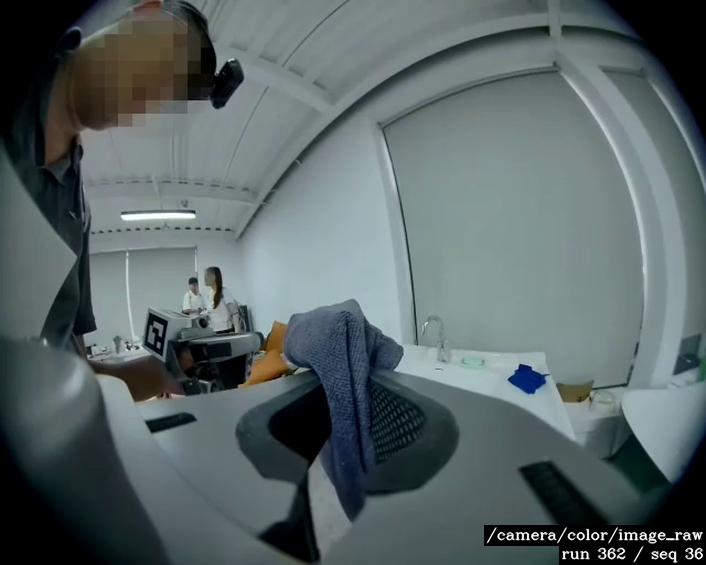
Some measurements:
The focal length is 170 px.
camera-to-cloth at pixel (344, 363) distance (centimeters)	9.3
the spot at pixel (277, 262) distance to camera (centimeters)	208.9
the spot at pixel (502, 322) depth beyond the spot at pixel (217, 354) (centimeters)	56.4
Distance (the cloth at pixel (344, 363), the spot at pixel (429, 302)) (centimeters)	106.3
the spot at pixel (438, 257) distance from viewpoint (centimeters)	96.5
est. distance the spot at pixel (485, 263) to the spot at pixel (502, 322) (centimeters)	35.1
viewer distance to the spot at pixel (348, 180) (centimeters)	119.3
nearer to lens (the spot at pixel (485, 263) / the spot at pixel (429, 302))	spot at pixel (485, 263)
